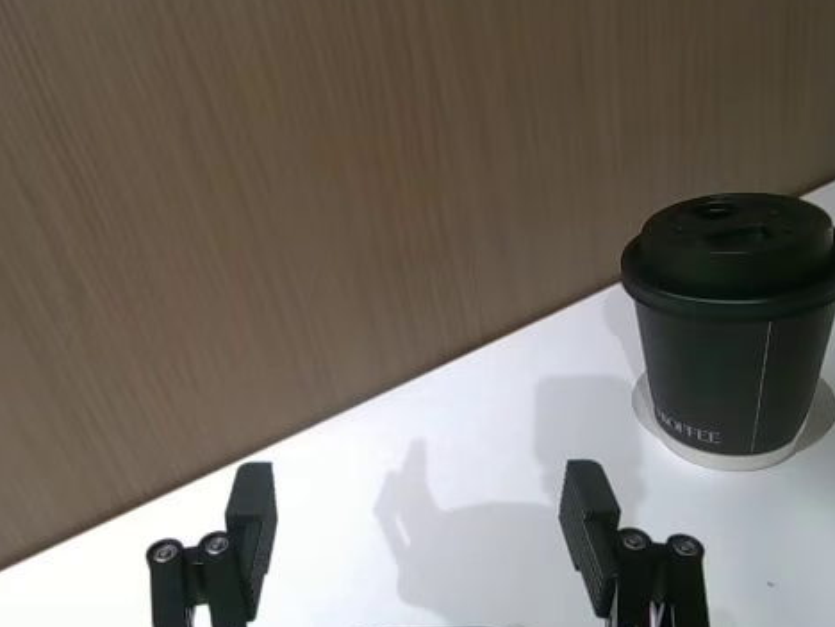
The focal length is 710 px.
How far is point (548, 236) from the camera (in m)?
0.448
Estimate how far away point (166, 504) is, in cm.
37.3
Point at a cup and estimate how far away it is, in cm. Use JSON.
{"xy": [735, 338], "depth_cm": 26.9}
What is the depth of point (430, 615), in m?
0.282
